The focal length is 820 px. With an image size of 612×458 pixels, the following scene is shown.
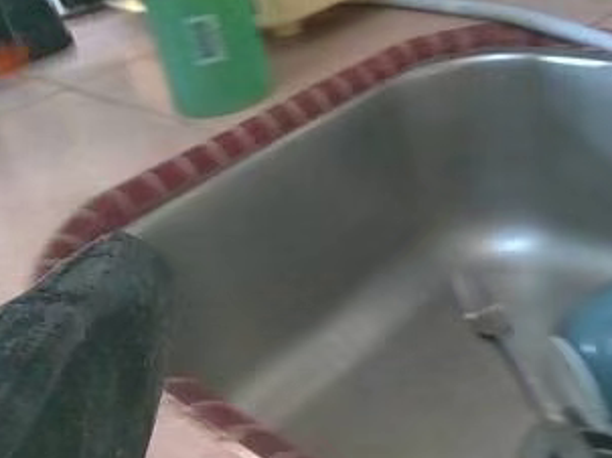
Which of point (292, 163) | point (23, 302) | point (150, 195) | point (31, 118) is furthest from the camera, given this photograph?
point (31, 118)

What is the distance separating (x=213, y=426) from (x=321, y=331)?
0.247 m

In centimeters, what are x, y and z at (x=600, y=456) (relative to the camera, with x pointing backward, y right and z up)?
(-40.5, 15.0, -11.7)

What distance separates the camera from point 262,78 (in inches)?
18.64

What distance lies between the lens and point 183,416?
0.840 feet

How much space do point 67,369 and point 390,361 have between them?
43.5cm

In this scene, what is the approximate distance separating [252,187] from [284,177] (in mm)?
22

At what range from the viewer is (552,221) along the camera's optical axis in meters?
0.522

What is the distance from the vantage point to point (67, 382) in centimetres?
7.1

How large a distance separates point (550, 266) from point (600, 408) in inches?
6.20

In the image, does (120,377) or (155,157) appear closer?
(120,377)

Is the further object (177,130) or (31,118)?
(31,118)

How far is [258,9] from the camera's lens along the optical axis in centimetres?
50.3

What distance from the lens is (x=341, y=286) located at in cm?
50.6

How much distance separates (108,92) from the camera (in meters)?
0.549

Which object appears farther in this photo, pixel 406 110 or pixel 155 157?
pixel 406 110

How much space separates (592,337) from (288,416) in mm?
175

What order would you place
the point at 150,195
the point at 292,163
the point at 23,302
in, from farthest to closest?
the point at 292,163 → the point at 150,195 → the point at 23,302

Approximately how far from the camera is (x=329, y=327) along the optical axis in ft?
1.631

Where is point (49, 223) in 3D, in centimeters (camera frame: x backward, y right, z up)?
(-39.5, -11.9, 0.2)

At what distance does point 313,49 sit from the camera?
1.748 feet

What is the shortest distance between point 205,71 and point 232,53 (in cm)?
1.8

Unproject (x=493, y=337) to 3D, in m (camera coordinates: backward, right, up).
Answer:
(-0.495, 0.115, -0.067)
